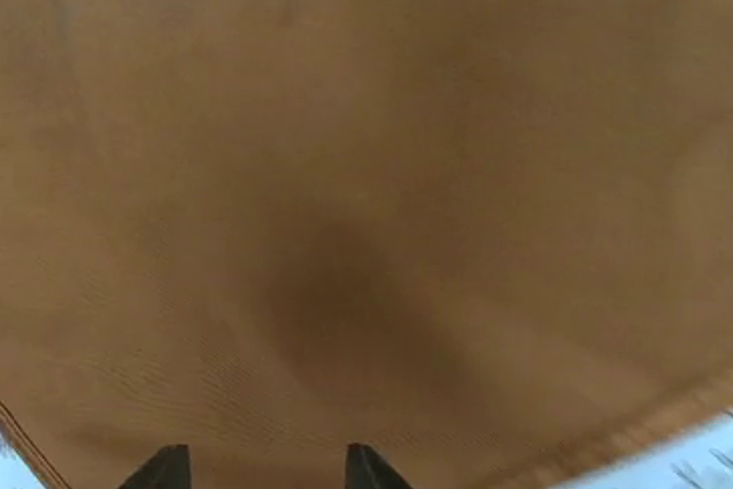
Input: Distance from the jaw tips to the cloth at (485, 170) along the approach axis, in cm?
Output: 4.4 cm
Input: How far left or right of the fingertips is the cloth, in cm?
Output: Right: 4.2 cm
